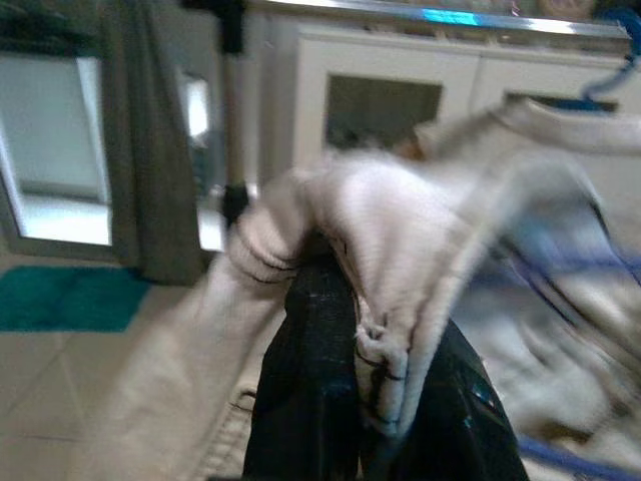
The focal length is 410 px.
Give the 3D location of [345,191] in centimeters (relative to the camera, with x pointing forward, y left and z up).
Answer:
(7.4, -0.4, 0.9)

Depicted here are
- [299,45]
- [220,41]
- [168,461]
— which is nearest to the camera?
[168,461]

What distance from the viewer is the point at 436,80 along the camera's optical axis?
2.826 ft

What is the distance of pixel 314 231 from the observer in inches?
3.38

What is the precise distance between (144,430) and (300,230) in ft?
0.236

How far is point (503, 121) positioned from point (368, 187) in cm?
41.3

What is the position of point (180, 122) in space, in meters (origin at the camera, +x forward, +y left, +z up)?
(1.063, 0.380, 0.306)

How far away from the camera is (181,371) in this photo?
0.112 m

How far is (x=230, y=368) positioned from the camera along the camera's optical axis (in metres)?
0.109

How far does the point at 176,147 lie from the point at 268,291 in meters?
1.089

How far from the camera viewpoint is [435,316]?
0.060 m

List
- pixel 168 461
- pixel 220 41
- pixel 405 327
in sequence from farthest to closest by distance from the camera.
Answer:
pixel 220 41 → pixel 168 461 → pixel 405 327

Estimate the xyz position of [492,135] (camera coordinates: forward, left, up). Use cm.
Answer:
(43.4, -17.9, 11.1)

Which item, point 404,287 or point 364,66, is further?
point 364,66

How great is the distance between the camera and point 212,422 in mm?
107

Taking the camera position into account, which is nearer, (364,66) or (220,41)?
(220,41)

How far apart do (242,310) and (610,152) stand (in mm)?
400

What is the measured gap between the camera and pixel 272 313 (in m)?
0.109

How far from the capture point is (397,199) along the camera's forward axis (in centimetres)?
7.2

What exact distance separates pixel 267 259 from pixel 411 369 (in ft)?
0.167

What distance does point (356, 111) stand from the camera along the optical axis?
2.986 feet

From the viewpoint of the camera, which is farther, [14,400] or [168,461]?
[14,400]

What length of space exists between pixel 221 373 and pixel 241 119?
1.044 ft
